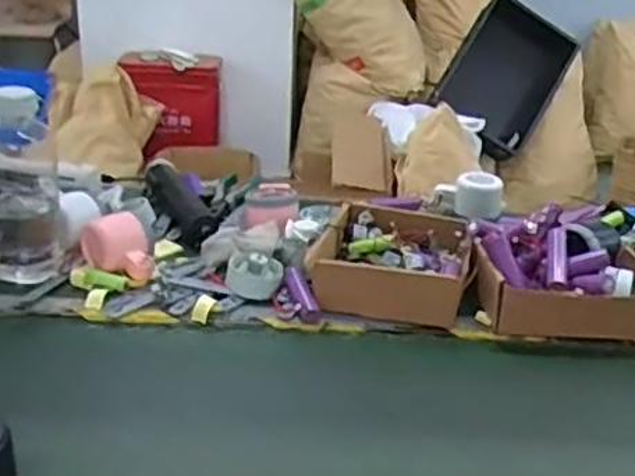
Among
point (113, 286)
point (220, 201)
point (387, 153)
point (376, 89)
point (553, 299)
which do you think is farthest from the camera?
point (376, 89)

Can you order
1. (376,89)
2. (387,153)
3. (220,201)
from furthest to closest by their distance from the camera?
1. (376,89)
2. (387,153)
3. (220,201)

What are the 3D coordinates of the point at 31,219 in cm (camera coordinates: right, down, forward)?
(-29.4, -1.9, 84.1)

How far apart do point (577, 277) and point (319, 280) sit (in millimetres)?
242

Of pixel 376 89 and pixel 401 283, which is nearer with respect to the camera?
pixel 401 283

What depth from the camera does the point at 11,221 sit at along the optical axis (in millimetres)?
828

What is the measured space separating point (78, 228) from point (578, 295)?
52.1cm

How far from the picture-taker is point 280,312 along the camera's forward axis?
76.4cm

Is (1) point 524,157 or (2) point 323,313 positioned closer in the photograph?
(2) point 323,313

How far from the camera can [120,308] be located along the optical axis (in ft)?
2.510

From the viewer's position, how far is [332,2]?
2.733 m

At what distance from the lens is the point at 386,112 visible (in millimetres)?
2674

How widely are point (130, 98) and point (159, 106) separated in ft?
0.343

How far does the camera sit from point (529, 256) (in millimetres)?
762

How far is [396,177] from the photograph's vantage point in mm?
2445

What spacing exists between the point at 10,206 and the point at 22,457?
33.7cm

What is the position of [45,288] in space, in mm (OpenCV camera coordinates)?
(-268, 50, 805)

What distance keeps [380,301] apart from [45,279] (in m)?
0.337

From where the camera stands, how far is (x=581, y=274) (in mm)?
732

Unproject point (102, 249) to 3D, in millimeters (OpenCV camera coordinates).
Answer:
(-220, 12, 832)

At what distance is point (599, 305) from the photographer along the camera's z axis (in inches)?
28.77

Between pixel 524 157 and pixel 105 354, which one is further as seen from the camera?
pixel 524 157

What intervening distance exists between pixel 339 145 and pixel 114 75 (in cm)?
85.6
